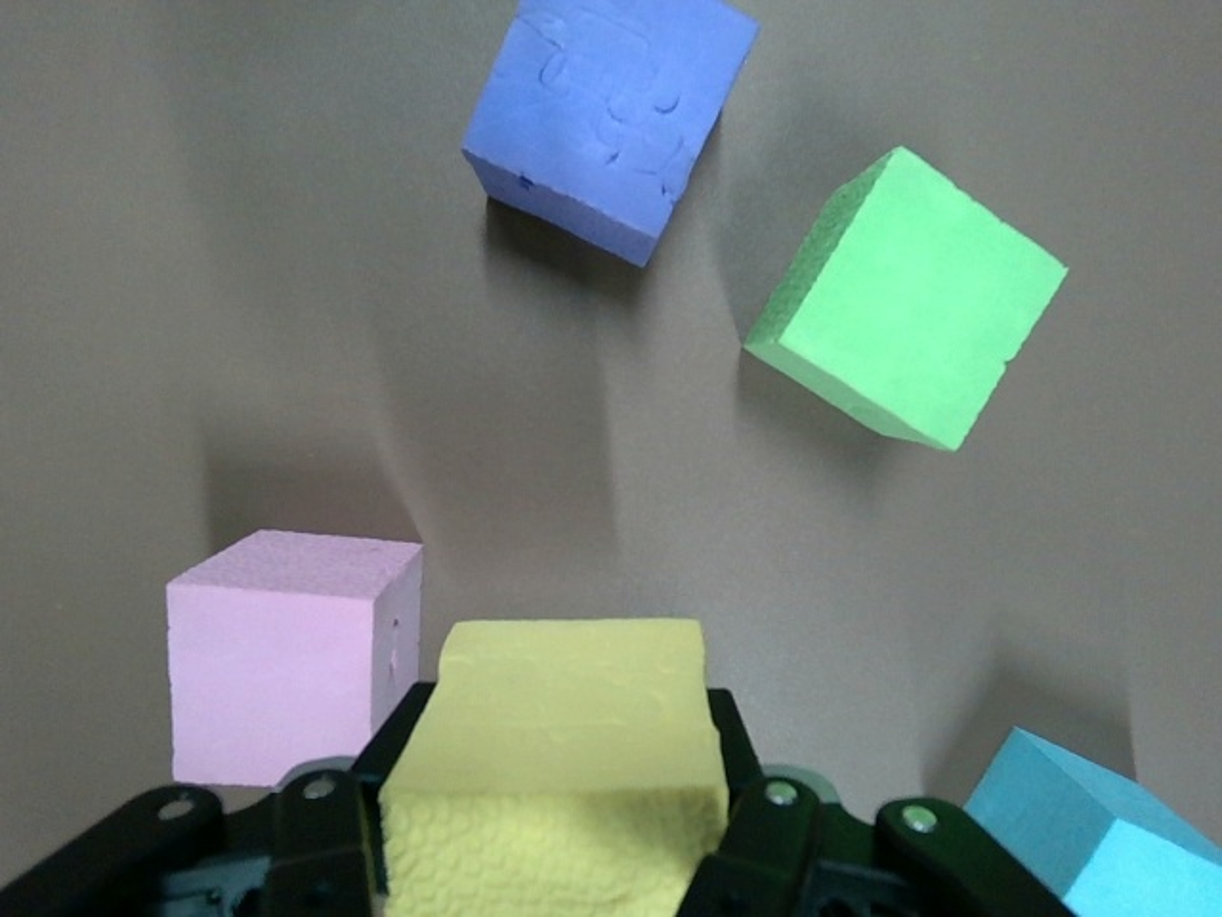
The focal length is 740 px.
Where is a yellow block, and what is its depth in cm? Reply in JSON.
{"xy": [558, 782], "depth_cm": 12.2}
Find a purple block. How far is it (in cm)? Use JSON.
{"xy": [604, 94], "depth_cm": 19.3}
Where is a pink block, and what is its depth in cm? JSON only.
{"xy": [294, 629], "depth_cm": 21.3}
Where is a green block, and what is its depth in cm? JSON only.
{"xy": [905, 304], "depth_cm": 20.2}
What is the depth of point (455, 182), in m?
0.251
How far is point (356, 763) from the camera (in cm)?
12.5
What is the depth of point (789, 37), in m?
0.247
